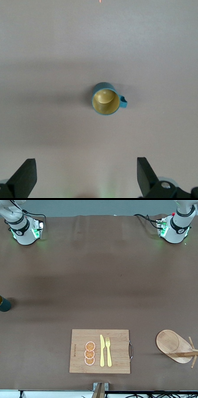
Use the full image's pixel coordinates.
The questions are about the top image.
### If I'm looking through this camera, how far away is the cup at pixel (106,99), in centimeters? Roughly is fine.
57

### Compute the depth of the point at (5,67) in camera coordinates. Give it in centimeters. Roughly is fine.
55

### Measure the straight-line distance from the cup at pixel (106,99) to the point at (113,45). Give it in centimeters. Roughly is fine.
17

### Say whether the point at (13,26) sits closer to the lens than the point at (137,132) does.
yes

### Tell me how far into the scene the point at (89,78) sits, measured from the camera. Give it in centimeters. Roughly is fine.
56

